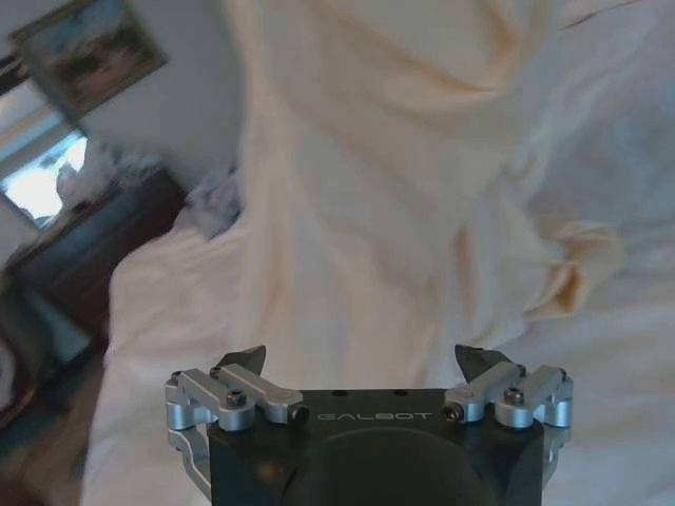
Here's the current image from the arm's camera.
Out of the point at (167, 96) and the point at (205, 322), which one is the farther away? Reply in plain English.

That's the point at (167, 96).

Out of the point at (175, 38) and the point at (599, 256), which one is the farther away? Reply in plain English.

That's the point at (175, 38).

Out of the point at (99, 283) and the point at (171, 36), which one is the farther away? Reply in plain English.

That's the point at (171, 36).

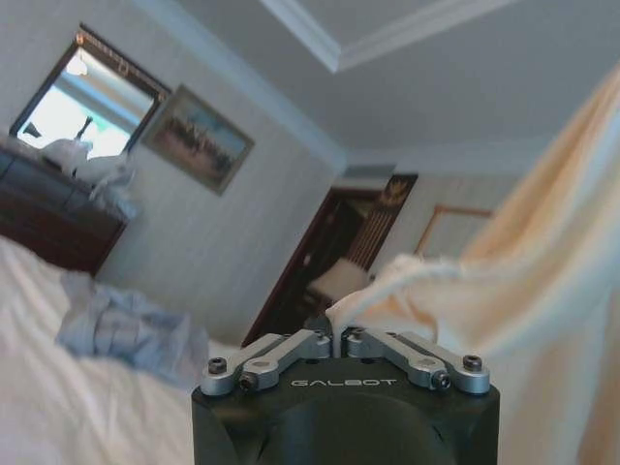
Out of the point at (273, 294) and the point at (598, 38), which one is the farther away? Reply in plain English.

That's the point at (273, 294).

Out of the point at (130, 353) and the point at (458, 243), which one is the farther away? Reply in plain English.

That's the point at (458, 243).

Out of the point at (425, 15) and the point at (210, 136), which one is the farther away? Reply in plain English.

That's the point at (210, 136).

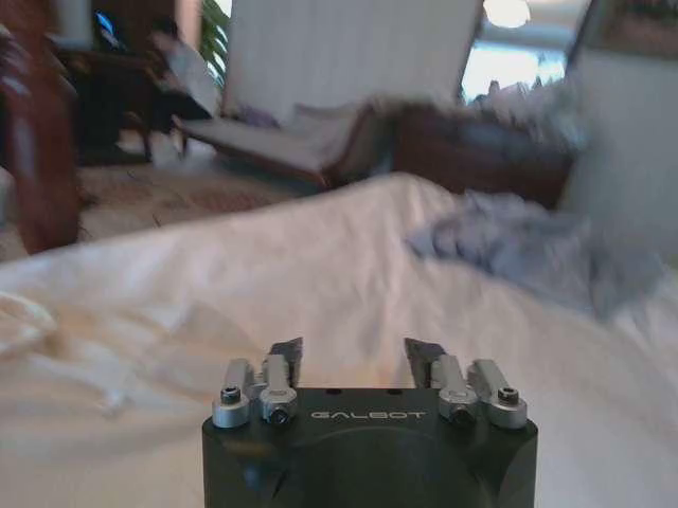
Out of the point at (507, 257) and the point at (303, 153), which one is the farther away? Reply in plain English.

That's the point at (303, 153).

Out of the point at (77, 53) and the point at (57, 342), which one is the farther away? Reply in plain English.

That's the point at (77, 53).

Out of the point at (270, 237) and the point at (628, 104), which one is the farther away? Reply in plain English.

That's the point at (628, 104).

